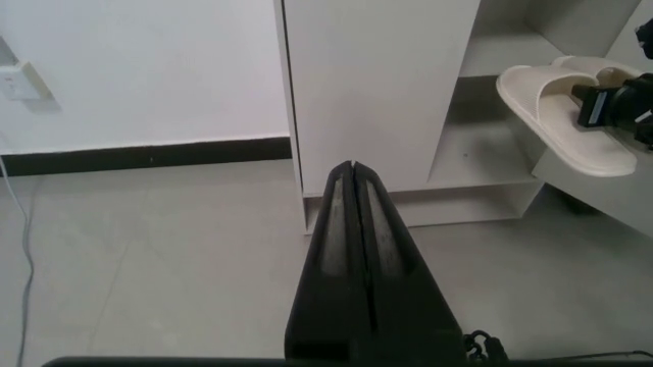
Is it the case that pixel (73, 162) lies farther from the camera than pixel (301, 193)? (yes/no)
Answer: Yes.
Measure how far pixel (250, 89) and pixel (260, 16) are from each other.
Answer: 14.2 cm.
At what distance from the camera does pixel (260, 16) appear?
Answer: 57.8 cm.
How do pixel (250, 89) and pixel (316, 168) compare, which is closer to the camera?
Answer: Pixel (316, 168).
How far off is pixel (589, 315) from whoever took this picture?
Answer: 57.4 cm.
